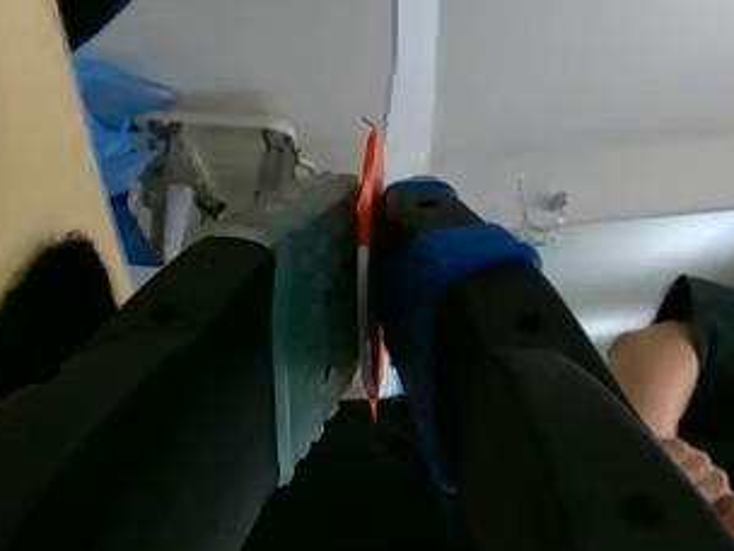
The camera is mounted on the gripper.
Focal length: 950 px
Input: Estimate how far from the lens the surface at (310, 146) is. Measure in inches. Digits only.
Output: 94.6
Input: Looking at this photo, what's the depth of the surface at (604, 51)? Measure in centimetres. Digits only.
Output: 197.4
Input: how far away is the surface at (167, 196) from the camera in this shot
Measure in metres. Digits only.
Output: 2.197
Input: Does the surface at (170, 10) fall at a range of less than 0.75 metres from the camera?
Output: nope
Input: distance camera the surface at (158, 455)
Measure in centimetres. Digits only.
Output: 7.9
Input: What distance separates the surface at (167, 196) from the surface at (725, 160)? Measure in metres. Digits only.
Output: 1.443
